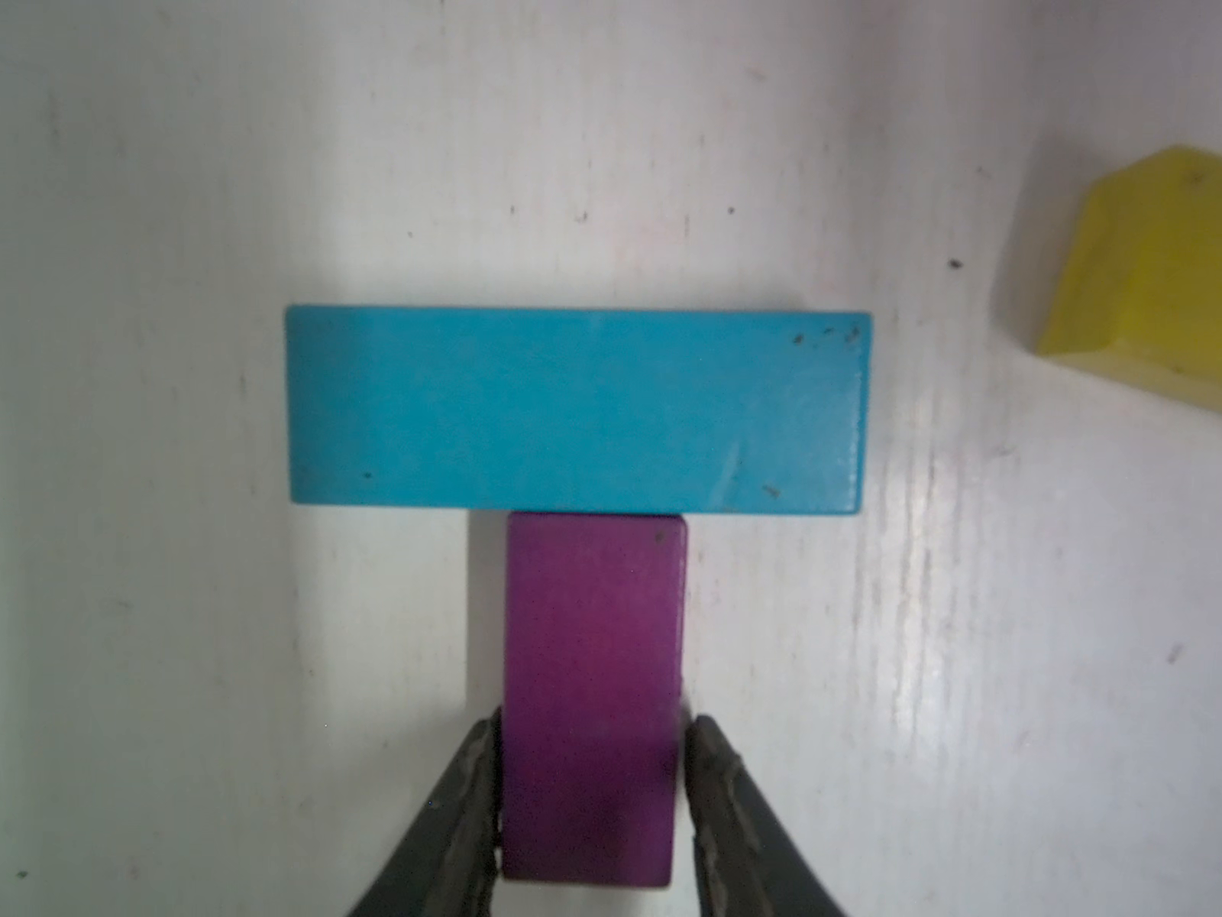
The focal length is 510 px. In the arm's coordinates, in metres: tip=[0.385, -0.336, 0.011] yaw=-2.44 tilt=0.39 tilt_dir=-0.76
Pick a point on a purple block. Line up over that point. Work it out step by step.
Purple block: at (591, 636)
Spot straight below the gripper: (597, 742)
Gap right in the image ≈ 0.000 m
Gap up in the image ≈ 0.023 m
Image right, in the arm's axes = (cos(yaw), sin(yaw)) = (cos(-2.44), sin(-2.44)) = (-0.764, -0.645)
Image up, in the arm's axes = (-sin(yaw), cos(yaw)) = (0.645, -0.764)
Move = gap right × image right + gap up × image up = 0.000 × (-0.764, -0.645) + 0.023 × (0.645, -0.764) = (0.015, -0.018) m
Goal = tip + move = (0.385, -0.336) + (0.015, -0.018) = (0.400, -0.354) m
Distance to move = √(0.015² + (-0.018)²) = 0.023 m
Already lined up (within 0.02 m)? 0.023 ≥ 0.02, so no
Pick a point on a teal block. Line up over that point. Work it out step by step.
Teal block: at (577, 408)
Spot straight below the gripper: (597, 742)
Gap right in the image ≈ -0.002 m
Gap up in the image ≈ 0.058 m
Image right, in the arm's axes = (cos(yaw), sin(yaw)) = (cos(-2.44), sin(-2.44)) = (-0.764, -0.645)
Image up, in the arm's axes = (-sin(yaw), cos(yaw)) = (0.645, -0.764)
Move = gap right × image right + gap up × image up = -0.002 × (-0.764, -0.645) + 0.058 × (0.645, -0.764) = (0.039, -0.043) m
Goal = tip + move = (0.385, -0.336) + (0.039, -0.043) = (0.424, -0.379) m
Distance to move = √(0.039² + (-0.043)²) = 0.058 m
Already lined up (within 0.02 m)? 0.058 ≥ 0.02, so no
